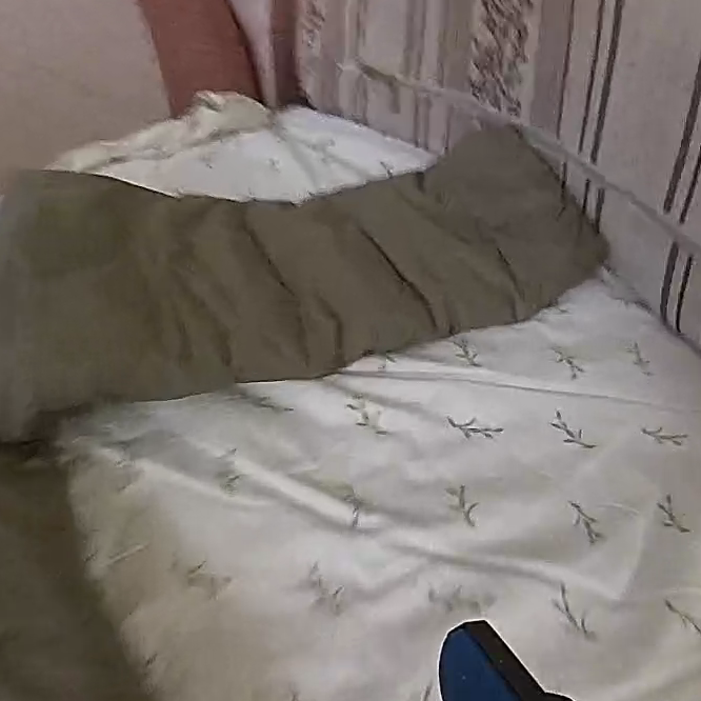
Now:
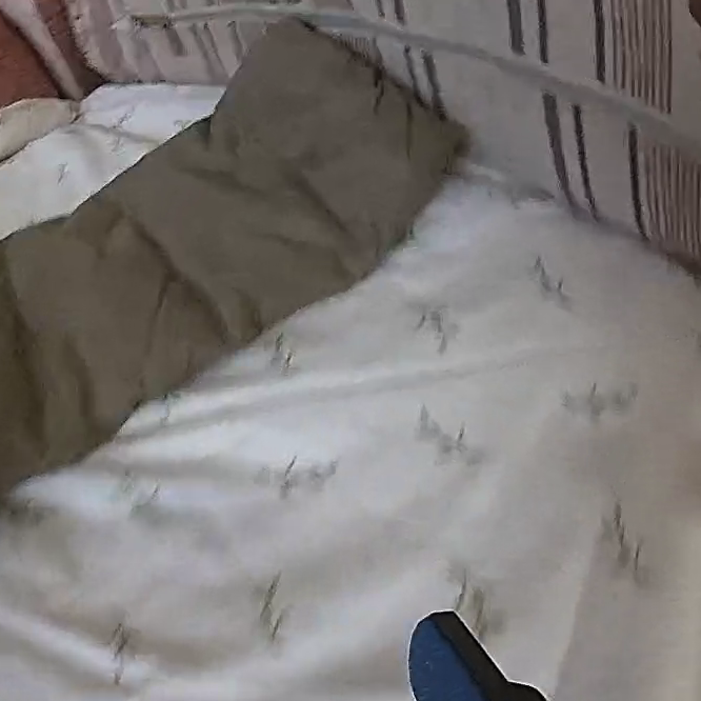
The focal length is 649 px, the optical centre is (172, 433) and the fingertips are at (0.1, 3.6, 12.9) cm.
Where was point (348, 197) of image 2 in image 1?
[523, 264]
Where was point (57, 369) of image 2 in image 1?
[316, 309]
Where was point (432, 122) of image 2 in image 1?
[591, 234]
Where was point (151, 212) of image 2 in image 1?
[373, 222]
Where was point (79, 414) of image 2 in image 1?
[334, 345]
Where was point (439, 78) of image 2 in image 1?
[604, 207]
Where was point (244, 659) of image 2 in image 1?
[447, 525]
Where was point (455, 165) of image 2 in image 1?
[595, 268]
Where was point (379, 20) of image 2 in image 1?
[575, 153]
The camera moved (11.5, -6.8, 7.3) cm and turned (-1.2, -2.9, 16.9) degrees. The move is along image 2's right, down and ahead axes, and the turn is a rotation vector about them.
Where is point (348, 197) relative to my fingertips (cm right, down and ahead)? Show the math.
In image 1: (523, 264)
Lens distortion: too large to triangulate
Depth ≈ 25.1 cm
Right of the camera ≈ 7.3 cm
Down from the camera ≈ -9.8 cm
From the fingertips = (right, down, depth) - fingertips = (7.3, -9.8, 25.1) - (0.1, 3.6, 12.9) = (7.2, -13.4, 12.2) cm
Between the fingers? no
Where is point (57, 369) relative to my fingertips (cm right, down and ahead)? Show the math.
In image 1: (316, 309)
Lens distortion: small
With the camera's turn undone = (316, 309) rotated by (1.2, 2.9, -16.9) degrees = (306, 252)
Shift in x = 306 - 57 = 249 px
Pixels from centre = 306 - 172 = 134 px
Depth = (focal length * move right - pixels from centre * move ahead) / shift = (649 * 11.5 - 134 * 7.3) / 249 = (7463.5 - 978.2) / 249 = 6485.3 / 249 = 26.0 cm
Right of the camera = (x - centre x) * depth / focal length = (57 - 172) * 26.0 / 649 = -4.6 cm
Down from the camera = (y - centre y) * depth / focal length = (369 - 433) * 26.0 / 649 = -2.6 cm
From the fingertips = (right, down, depth) - fingertips = (-4.6, -2.6, 26.0) - (0.1, 3.6, 12.9) = (-4.7, -6.2, 13.1) cm
Between the fingers? no
